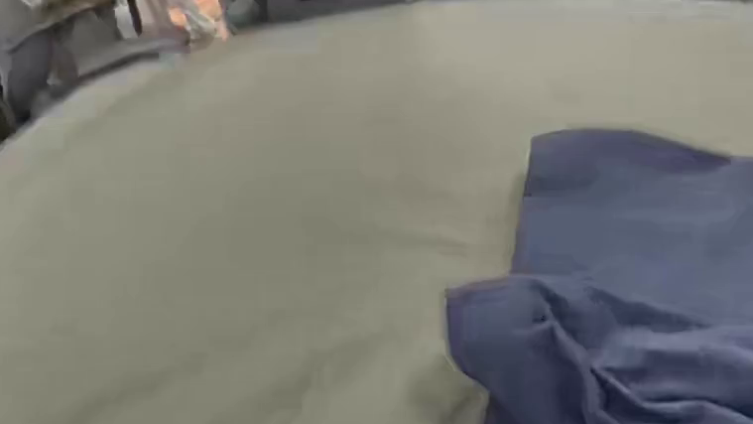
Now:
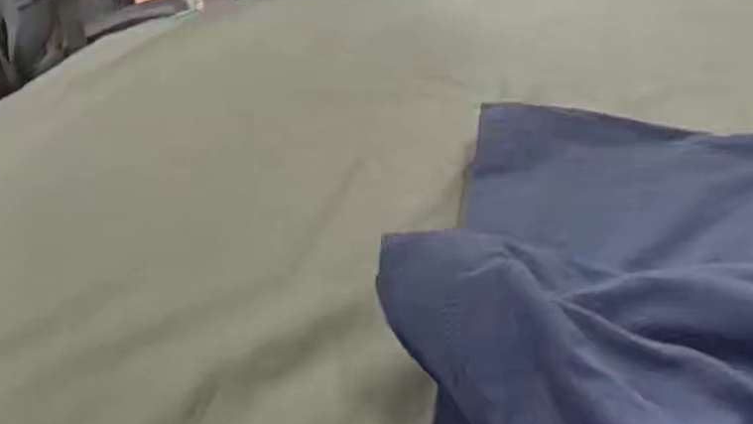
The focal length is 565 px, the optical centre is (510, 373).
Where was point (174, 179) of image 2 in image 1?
[68, 386]
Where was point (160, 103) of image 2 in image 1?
[94, 215]
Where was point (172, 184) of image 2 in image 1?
[65, 396]
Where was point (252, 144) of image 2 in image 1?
[161, 328]
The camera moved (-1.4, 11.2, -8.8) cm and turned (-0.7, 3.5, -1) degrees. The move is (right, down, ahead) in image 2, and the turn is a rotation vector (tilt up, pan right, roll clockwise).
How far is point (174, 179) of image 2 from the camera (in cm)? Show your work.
Match in image 1: (68, 386)
Lens distortion: too large to triangulate
Depth by eye ~ 27.7 cm
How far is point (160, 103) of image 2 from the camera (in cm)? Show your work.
Match in image 1: (94, 215)
Lens distortion: too large to triangulate
Depth by eye ~ 39.7 cm
